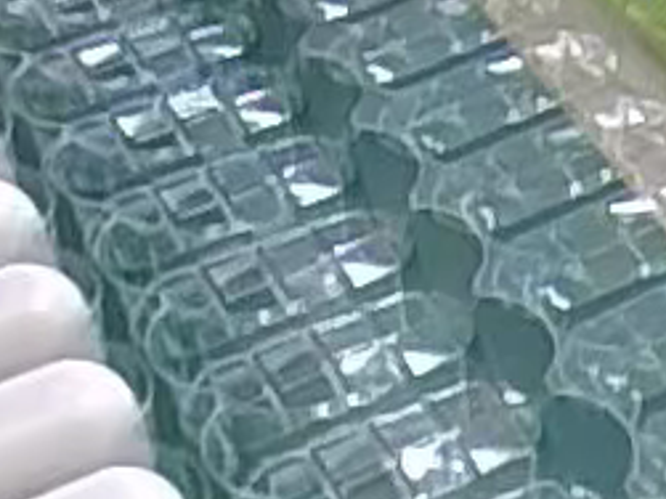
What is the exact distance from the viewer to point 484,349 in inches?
15.54

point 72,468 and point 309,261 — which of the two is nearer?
point 72,468

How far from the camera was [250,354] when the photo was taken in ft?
1.316

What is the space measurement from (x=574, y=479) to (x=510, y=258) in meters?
0.066

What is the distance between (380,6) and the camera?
482 millimetres

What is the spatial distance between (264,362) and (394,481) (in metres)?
0.046

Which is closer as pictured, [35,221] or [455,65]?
[35,221]

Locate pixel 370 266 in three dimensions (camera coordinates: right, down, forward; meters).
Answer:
(0.009, 0.004, 0.415)

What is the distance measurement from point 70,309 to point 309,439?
57mm

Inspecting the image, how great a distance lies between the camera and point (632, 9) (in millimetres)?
450

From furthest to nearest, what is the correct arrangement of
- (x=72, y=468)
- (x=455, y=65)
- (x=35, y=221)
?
(x=455, y=65), (x=35, y=221), (x=72, y=468)

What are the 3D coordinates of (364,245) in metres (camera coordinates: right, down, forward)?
(0.008, -0.001, 0.418)

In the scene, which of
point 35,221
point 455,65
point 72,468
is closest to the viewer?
point 72,468

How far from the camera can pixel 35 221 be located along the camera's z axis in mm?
408

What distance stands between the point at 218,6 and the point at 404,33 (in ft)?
0.191

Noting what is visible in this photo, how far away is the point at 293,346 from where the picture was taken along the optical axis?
0.403 m

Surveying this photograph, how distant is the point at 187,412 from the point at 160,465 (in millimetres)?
30

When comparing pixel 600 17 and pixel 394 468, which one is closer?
pixel 394 468

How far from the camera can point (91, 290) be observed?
1.279 ft

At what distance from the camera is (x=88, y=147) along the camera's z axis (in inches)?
17.54

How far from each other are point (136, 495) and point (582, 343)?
104 mm

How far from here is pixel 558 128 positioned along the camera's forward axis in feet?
1.447

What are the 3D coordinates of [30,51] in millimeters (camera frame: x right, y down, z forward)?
(-77, -51, 471)
